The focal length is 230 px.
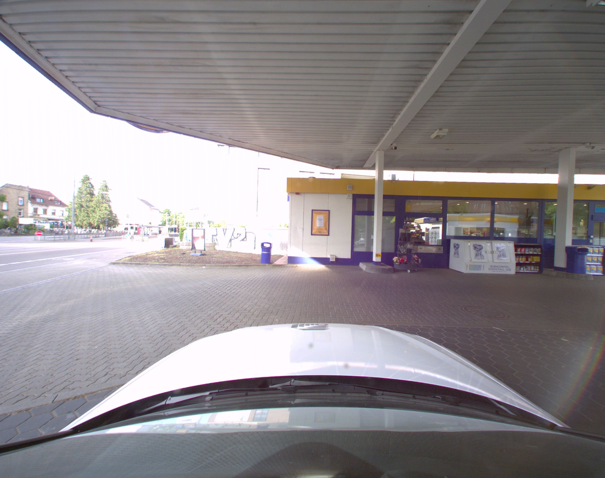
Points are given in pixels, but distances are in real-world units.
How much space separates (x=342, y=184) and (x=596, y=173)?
11939mm

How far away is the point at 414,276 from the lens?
7435mm

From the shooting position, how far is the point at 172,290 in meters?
6.05

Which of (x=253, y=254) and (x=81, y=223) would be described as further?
(x=81, y=223)

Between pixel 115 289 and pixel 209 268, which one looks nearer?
pixel 115 289

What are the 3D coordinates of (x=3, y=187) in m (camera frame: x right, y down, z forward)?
(-75.72, -12.34, 56.52)

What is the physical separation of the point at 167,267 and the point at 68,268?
4.69 metres

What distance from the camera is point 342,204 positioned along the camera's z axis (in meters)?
9.32

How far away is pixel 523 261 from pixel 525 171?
4786mm

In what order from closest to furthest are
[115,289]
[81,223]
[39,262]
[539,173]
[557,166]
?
[115,289] → [557,166] → [539,173] → [39,262] → [81,223]

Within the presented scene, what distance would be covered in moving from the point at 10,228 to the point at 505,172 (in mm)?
64632

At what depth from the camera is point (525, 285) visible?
6.67m

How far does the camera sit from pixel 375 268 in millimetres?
7884

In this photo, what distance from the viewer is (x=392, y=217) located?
9.35 m

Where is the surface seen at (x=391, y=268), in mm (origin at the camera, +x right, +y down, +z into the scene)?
(2998, 1082, 7982)

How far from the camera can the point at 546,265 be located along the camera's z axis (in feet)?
29.8

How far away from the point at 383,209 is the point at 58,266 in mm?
15401

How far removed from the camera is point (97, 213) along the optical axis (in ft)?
203

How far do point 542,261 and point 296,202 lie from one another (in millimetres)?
9714

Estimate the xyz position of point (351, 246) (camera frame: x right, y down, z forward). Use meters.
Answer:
(1.84, 0.35, 9.34)

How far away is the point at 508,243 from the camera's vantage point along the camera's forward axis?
8.29m

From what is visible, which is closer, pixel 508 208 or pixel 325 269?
pixel 325 269

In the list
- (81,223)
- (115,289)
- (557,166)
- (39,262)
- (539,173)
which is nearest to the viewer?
(115,289)
